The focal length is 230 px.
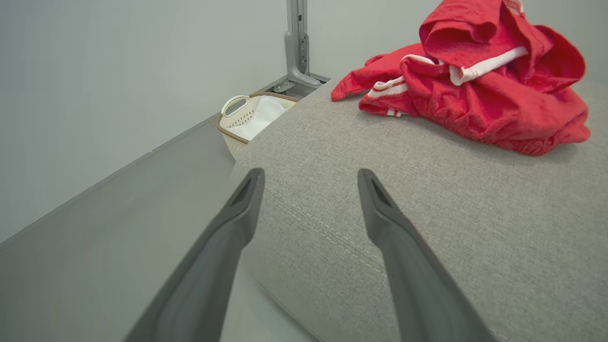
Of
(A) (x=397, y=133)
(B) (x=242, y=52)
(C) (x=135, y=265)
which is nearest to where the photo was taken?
(A) (x=397, y=133)

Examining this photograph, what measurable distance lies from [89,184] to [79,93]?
0.234m

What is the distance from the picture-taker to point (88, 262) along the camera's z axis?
45.3 cm

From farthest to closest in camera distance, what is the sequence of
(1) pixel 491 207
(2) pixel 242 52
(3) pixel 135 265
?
(2) pixel 242 52 > (3) pixel 135 265 > (1) pixel 491 207

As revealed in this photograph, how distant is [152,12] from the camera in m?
0.515

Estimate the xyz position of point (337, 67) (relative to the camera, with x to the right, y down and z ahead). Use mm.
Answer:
(132, -384, 910)

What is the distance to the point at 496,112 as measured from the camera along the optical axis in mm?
195

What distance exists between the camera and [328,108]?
0.961 ft

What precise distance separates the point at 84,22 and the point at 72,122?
21.0cm

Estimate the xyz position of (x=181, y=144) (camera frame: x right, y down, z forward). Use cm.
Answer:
(-38.8, -6.3, 73.0)

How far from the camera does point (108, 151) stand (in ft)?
1.879

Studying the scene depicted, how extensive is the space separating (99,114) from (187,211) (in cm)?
30.5

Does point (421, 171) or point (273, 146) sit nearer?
point (421, 171)

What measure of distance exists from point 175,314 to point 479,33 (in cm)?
28.9

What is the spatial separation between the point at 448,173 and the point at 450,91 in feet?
0.254

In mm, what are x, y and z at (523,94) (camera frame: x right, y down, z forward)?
(183, -58, 186)

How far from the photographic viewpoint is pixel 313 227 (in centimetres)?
19.9

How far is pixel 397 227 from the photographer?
0.247 feet

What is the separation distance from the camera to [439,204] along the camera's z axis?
0.191 meters

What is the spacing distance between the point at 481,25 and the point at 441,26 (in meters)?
0.035

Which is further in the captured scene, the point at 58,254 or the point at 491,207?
the point at 58,254

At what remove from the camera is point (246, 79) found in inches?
32.65

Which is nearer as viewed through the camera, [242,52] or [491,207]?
[491,207]
